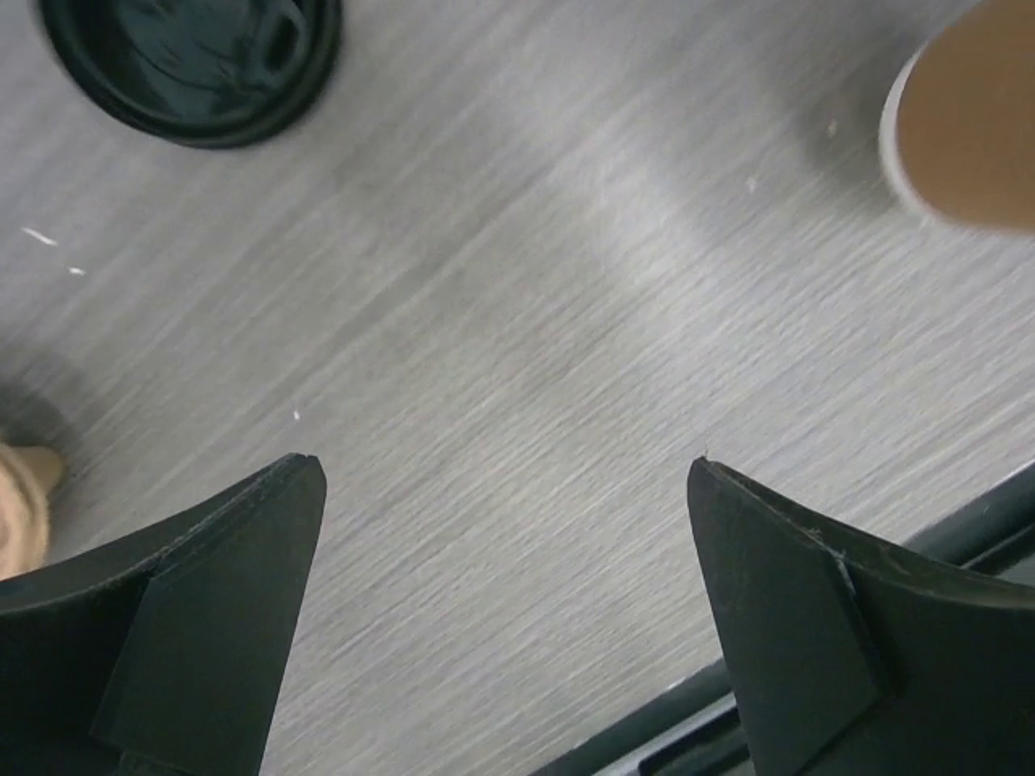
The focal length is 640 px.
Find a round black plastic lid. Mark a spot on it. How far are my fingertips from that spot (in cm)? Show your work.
Where the fingertips would meet: pixel (504, 469), depth ≈ 14.9 cm
Round black plastic lid: pixel (211, 73), depth ≈ 21.2 cm
Forward = object depth − fingertip depth = 21.2 − 14.9 = 6.3 cm
Right of the fingertips ≈ -10.0 cm
Down from the fingertips ≈ -12.5 cm
Straight-line distance = √(forward² + right² + down²) = √(6.3² + (-10.0)² + (-12.5)²) = 17.2 cm
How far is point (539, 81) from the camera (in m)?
0.228
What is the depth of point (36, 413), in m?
0.268
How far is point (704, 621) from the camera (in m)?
0.298
